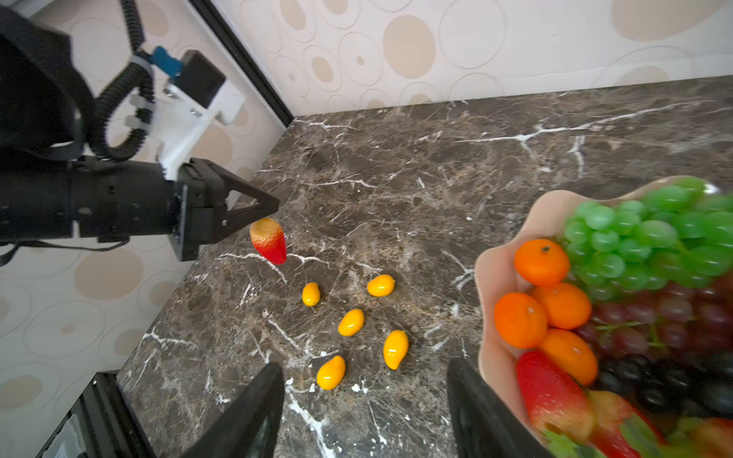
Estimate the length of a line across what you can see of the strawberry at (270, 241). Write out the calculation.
Physical size ~ 3.5 cm
Opposite edges: (253, 245), (284, 238)
Apparent size = sqrt((284 - 253)**2 + (245 - 238)**2) = 32 px
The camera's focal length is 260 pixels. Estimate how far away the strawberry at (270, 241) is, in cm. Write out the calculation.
Distance from the camera = focal length * physical size / apparent size = 260 * 3.5 / 32 = 28.4 cm
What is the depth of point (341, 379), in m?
0.316
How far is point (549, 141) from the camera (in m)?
0.366
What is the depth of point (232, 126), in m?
0.689
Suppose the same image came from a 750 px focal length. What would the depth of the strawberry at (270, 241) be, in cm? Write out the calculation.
Distance from the camera = focal length * physical size / apparent size = 750 * 3.5 / 32 = 82.0 cm
